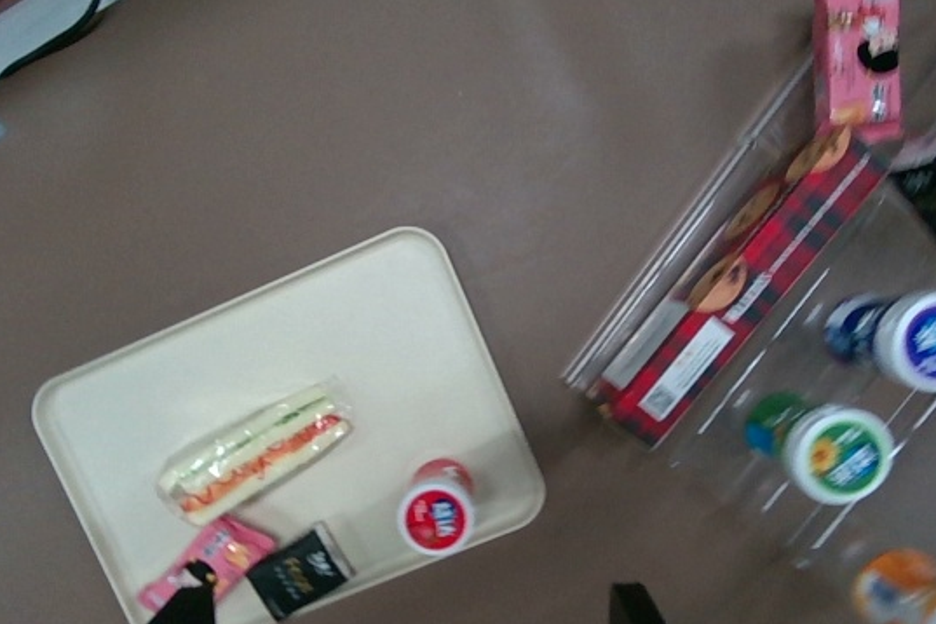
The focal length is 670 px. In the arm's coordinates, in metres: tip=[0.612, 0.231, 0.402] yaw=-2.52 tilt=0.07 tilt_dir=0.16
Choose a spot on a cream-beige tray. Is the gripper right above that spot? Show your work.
Cream-beige tray: pixel (386, 326)
Spot straight below the gripper: (483, 377)
Offset right in the image ≈ -0.080 m
Offset up in the image ≈ 0.043 m
Image right, in the arm's axes = (cos(yaw), sin(yaw)) = (cos(-2.52), sin(-2.52)) = (-0.813, -0.582)
Image up, in the arm's axes = (-sin(yaw), cos(yaw)) = (0.582, -0.813)
Move = offset right × image right + offset up × image up = -0.080 × (-0.813, -0.582) + 0.043 × (0.582, -0.813) = (0.090, 0.012) m
New position = tip + move = (0.612, 0.231) + (0.090, 0.012) = (0.702, 0.243) m
Length of the move = √(0.090² + 0.012²) = 0.091 m
Lined up (within 0.02 m)? 0.091 ≥ 0.02, so no
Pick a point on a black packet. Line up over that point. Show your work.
Black packet: pixel (302, 572)
Spot straight below the gripper: (483, 377)
Offset right in the image ≈ -0.150 m
Offset up in the image ≈ -0.156 m
Image right, in the arm's axes = (cos(yaw), sin(yaw)) = (cos(-2.52), sin(-2.52)) = (-0.813, -0.582)
Image up, in the arm's axes = (-sin(yaw), cos(yaw)) = (0.582, -0.813)
Move = offset right × image right + offset up × image up = -0.150 × (-0.813, -0.582) + (-0.156) × (0.582, -0.813) = (0.031, 0.214) m
New position = tip + move = (0.612, 0.231) + (0.031, 0.214) = (0.643, 0.445) m
Length of the move = √(0.031² + 0.214²) = 0.216 m
Lined up before moving (within 0.02 m)? 0.216 ≥ 0.02, so no
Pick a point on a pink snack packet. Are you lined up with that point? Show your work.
Pink snack packet: pixel (210, 562)
Spot straight below the gripper: (483, 377)
Offset right in the image ≈ -0.224 m
Offset up in the image ≈ -0.144 m
Image right, in the arm's axes = (cos(yaw), sin(yaw)) = (cos(-2.52), sin(-2.52)) = (-0.813, -0.582)
Image up, in the arm's axes = (-sin(yaw), cos(yaw)) = (0.582, -0.813)
Move = offset right × image right + offset up × image up = -0.224 × (-0.813, -0.582) + (-0.144) × (0.582, -0.813) = (0.098, 0.247) m
New position = tip + move = (0.612, 0.231) + (0.098, 0.247) = (0.710, 0.478) m
Length of the move = √(0.098² + 0.247²) = 0.266 m
Lined up (within 0.02 m)? 0.266 ≥ 0.02, so no
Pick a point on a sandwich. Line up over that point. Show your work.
Sandwich: pixel (260, 452)
Spot straight below the gripper: (483, 377)
Offset right in the image ≈ -0.169 m
Offset up in the image ≈ -0.049 m
Image right, in the arm's axes = (cos(yaw), sin(yaw)) = (cos(-2.52), sin(-2.52)) = (-0.813, -0.582)
Image up, in the arm's axes = (-sin(yaw), cos(yaw)) = (0.582, -0.813)
Move = offset right × image right + offset up × image up = -0.169 × (-0.813, -0.582) + (-0.049) × (0.582, -0.813) = (0.109, 0.138) m
New position = tip + move = (0.612, 0.231) + (0.109, 0.138) = (0.721, 0.369) m
Length of the move = √(0.109² + 0.138²) = 0.176 m
Lined up before moving (within 0.02 m)? 0.176 ≥ 0.02, so no
